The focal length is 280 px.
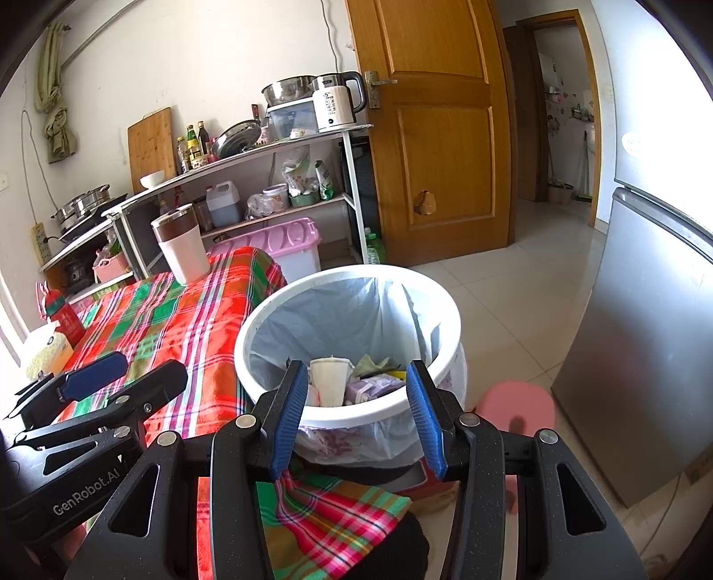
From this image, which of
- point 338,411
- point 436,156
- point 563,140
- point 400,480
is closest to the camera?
point 338,411

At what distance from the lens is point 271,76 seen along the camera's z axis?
3.351 ft

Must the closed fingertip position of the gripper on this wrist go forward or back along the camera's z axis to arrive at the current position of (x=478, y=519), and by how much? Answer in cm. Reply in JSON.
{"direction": "back", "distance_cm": 8.9}

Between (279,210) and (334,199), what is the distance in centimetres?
27.3

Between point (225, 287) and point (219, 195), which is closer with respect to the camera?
point (225, 287)

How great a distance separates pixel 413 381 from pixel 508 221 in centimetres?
157.1

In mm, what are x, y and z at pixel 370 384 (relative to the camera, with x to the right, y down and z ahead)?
(18, 95, 301)

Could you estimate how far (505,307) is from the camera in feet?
3.380

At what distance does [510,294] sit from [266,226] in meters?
1.228

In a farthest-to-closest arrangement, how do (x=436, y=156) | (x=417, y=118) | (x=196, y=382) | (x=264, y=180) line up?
(x=264, y=180) > (x=436, y=156) > (x=417, y=118) > (x=196, y=382)

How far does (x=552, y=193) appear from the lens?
2.109 meters

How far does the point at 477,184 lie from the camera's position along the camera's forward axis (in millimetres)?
1207

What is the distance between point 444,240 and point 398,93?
2.495 feet

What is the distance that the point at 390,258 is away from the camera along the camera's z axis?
1342 millimetres

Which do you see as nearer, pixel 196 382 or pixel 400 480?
pixel 196 382

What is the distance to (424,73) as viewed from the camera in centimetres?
86.7

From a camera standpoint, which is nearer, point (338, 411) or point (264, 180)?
point (338, 411)

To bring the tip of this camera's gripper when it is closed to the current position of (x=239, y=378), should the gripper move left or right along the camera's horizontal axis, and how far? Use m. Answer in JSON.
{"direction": "left", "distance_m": 0.109}

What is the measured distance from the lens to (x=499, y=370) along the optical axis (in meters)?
0.783

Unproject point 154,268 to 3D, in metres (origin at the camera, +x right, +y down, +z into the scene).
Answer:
(-0.955, -0.153, 1.055)

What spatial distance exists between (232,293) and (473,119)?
1303 mm

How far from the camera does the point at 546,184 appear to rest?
6.823ft

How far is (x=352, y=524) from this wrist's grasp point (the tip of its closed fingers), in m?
0.127

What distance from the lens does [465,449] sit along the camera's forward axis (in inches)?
2.67

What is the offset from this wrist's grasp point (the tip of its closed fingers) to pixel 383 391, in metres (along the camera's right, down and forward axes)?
(0.033, 0.068, 0.172)

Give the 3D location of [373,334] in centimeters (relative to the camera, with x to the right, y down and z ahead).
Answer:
(2.7, 4.9, 39.2)

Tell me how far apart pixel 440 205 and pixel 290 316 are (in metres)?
1.121
